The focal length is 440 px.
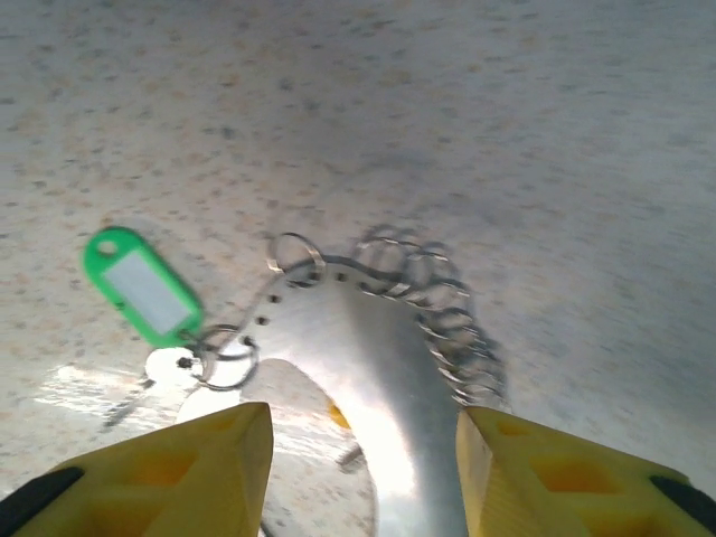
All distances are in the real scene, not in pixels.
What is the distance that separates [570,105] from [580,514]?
169mm

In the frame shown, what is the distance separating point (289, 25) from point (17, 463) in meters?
0.186

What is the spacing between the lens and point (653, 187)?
19.7 centimetres

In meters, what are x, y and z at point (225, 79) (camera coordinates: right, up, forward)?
(-0.046, 0.065, 0.150)

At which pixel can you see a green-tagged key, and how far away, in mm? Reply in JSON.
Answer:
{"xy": [143, 289], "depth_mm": 155}

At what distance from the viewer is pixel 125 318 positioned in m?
0.154

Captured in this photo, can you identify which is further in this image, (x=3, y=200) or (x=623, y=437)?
(x=623, y=437)

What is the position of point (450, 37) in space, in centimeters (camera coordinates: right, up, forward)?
(3.5, 8.8, 16.4)

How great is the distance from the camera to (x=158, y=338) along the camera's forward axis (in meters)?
0.159

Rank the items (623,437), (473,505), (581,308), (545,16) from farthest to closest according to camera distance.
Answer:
(623,437), (581,308), (545,16), (473,505)

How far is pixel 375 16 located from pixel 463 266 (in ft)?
0.335

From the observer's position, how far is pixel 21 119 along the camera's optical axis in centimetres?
13.9

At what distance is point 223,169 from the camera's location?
0.155 meters

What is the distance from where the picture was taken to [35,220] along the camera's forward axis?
0.476 ft

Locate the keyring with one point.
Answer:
(369,337)

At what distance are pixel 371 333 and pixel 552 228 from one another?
9.1cm

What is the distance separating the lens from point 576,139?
184mm

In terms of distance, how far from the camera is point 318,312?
173mm

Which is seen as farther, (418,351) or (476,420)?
(418,351)
